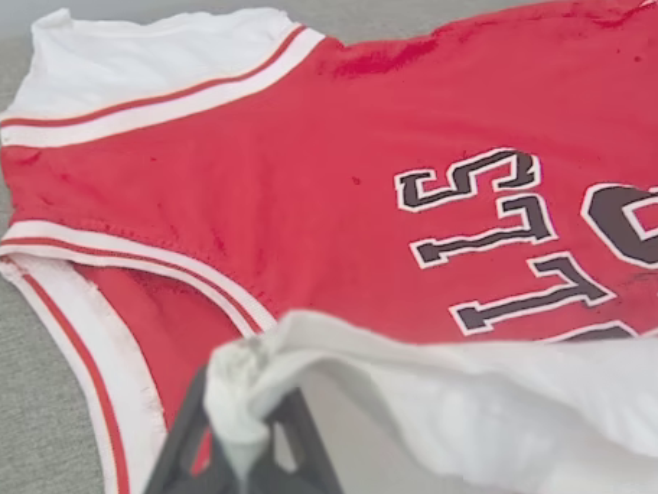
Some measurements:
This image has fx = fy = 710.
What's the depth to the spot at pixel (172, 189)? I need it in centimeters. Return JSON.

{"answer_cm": 29.5}

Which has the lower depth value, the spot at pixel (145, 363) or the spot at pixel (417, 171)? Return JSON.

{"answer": "spot at pixel (145, 363)"}

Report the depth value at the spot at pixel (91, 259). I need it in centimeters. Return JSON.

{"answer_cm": 25.9}

